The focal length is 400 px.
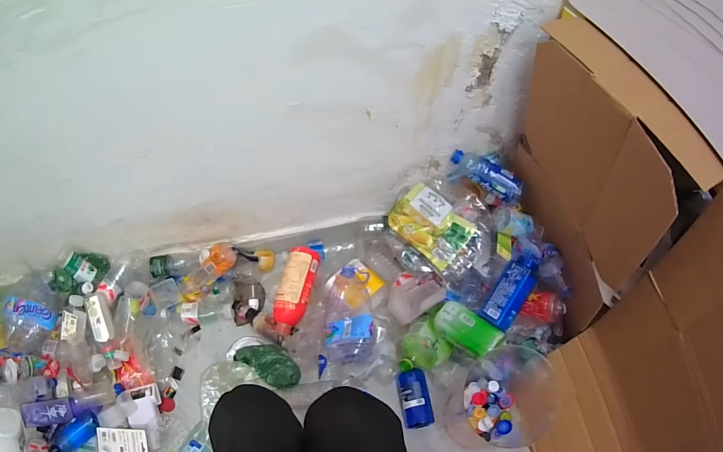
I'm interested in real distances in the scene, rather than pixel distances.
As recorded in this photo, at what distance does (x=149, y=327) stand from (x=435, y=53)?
969 millimetres

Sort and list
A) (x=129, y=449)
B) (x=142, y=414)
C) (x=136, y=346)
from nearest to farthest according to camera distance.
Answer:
(x=129, y=449), (x=142, y=414), (x=136, y=346)

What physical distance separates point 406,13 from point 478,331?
2.179 feet

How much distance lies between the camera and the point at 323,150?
881 millimetres

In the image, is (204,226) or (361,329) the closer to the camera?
(361,329)

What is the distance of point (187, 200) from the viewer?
2.860 feet

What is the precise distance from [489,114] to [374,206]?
0.389 metres

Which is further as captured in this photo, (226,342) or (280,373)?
(226,342)

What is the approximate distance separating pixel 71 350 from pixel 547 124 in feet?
3.994

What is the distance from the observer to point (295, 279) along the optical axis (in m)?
0.937

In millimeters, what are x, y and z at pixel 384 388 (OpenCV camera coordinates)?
(62, 402, 925)

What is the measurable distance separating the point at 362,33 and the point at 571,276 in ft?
2.335

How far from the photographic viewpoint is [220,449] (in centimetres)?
41.5

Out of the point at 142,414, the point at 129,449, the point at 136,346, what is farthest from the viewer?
the point at 136,346

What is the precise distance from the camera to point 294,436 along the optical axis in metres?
0.468

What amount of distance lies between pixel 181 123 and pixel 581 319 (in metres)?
0.987

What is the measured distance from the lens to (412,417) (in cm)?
84.0

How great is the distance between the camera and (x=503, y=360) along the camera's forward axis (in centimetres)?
87.8

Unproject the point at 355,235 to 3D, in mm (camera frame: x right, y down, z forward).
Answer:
(-17, 26, 1133)

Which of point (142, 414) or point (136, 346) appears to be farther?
point (136, 346)

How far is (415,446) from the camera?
82.1 cm

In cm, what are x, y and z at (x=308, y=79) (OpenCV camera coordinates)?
(-9.8, -28.0, 71.5)

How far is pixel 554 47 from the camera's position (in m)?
0.600
